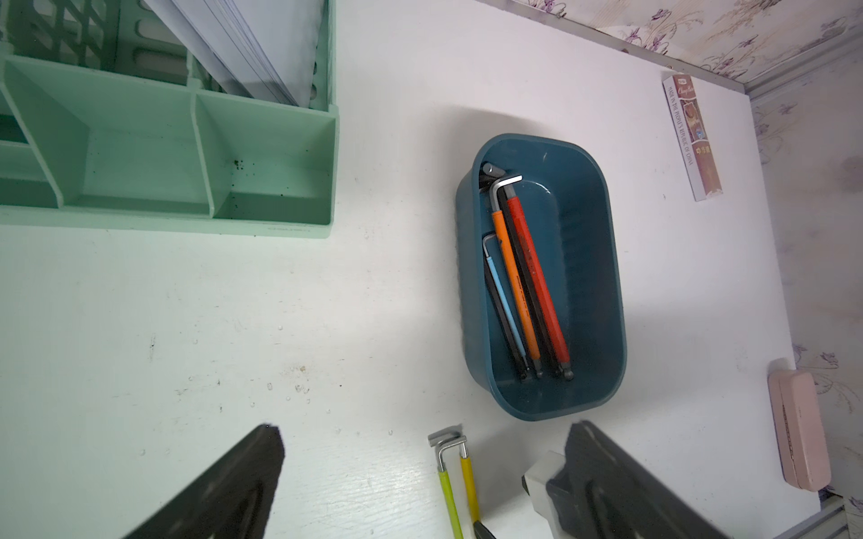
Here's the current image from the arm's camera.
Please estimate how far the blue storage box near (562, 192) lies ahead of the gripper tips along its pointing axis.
Something like 30.0cm.

